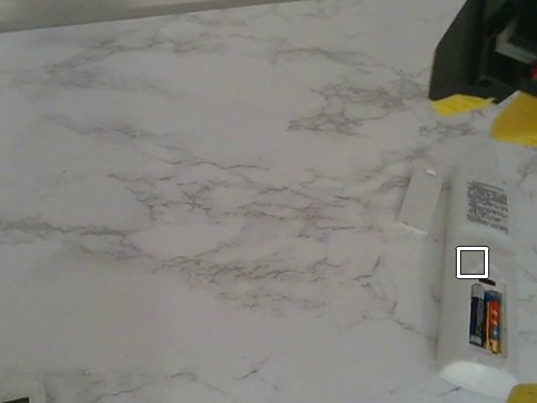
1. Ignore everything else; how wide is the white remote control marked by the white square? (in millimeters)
52 mm.
